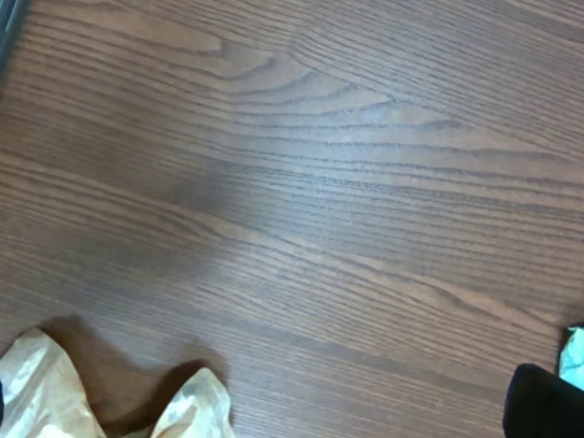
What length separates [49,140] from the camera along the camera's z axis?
0.327m

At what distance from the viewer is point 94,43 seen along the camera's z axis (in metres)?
0.323

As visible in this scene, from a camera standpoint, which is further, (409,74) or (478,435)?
(478,435)

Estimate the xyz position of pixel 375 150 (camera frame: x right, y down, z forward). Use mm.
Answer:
(61, -51, 363)

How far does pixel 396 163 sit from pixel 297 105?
0.283ft

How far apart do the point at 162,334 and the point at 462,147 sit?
10.56 inches

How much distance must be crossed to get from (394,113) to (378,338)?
174mm

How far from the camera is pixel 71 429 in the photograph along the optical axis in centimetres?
30.2

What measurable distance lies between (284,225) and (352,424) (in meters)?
0.173

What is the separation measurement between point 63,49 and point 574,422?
13.82 inches

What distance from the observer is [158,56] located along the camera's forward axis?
1.085 feet

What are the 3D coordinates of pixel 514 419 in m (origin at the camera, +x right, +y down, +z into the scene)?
(0.042, 0.038, 0.094)

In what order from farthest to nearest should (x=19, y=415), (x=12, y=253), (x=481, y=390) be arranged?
(x=481, y=390), (x=12, y=253), (x=19, y=415)

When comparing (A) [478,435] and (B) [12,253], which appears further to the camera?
(A) [478,435]

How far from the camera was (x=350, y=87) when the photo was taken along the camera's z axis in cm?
35.4

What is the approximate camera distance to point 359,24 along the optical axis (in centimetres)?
34.9

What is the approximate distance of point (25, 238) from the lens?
0.334 meters

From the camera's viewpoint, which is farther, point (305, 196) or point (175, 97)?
point (305, 196)

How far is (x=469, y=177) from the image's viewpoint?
1.236 ft

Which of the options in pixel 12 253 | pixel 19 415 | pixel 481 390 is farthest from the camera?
pixel 481 390

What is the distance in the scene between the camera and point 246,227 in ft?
1.170

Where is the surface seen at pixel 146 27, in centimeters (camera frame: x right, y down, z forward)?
(-10.2, -13.5, 32.7)

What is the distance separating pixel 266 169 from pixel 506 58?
0.196 metres
